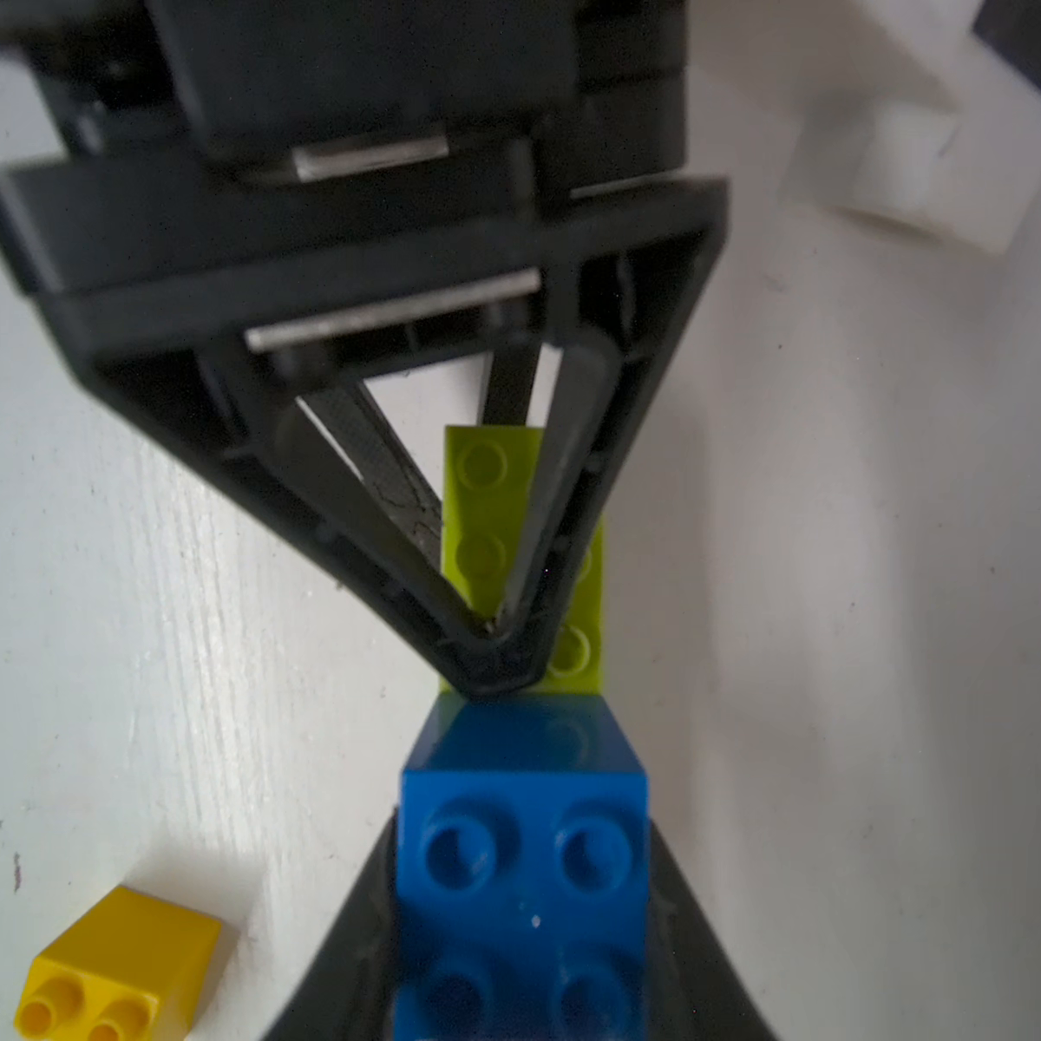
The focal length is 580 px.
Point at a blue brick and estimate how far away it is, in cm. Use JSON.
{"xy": [521, 811], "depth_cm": 7.4}
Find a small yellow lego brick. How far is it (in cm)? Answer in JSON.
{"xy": [116, 981], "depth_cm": 12.9}
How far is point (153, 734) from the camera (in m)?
0.153
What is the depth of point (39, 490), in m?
0.153
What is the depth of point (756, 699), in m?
0.154
